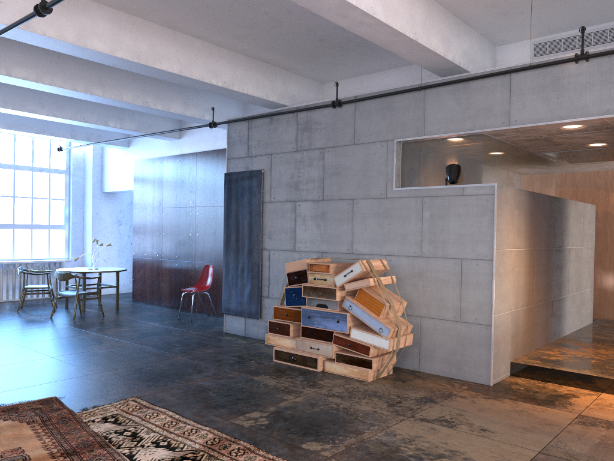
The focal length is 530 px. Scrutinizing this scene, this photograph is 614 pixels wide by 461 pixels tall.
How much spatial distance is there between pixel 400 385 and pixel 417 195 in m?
2.15

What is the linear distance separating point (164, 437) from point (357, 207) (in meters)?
3.69

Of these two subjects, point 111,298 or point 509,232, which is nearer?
point 509,232

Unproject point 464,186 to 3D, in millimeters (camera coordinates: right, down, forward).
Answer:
(1484, -604, 5823)

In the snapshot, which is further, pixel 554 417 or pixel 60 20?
pixel 60 20

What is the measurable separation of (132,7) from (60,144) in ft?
23.8

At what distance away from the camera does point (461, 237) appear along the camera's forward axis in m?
5.84

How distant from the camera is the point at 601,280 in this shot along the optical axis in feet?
31.0

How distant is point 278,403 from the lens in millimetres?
4937

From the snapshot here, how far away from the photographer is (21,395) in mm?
5014

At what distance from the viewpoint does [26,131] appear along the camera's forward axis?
34.3ft

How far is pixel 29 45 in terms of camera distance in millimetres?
6781

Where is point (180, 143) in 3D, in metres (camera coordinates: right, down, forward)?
(-3.07, -2.03, 10.89)

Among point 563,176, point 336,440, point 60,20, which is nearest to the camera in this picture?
point 336,440

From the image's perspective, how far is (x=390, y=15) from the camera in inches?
189

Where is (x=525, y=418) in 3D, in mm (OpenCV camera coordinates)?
(1715, 1537, 4644)

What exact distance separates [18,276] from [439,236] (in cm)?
990

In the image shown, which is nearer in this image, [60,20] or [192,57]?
[60,20]

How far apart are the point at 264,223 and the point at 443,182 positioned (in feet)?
9.40

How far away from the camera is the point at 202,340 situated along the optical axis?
25.3 feet

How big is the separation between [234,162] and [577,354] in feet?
18.0

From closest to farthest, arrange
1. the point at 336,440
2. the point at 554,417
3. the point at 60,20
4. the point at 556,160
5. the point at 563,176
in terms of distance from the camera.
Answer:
the point at 336,440 < the point at 554,417 < the point at 60,20 < the point at 556,160 < the point at 563,176

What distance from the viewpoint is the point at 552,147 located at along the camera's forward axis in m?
6.66
